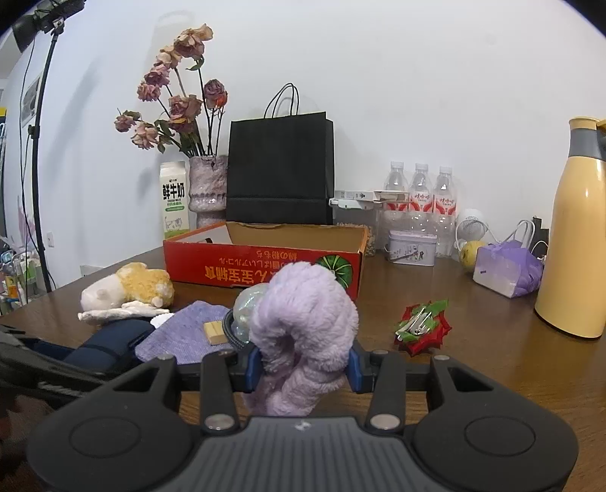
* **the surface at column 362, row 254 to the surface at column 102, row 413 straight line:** 346 millimetres
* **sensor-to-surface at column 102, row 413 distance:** 48 millimetres
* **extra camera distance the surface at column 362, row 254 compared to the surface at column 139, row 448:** 324 millimetres
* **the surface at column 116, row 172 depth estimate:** 866 millimetres
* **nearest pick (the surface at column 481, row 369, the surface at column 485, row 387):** the surface at column 485, row 387
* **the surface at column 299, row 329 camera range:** 109 millimetres
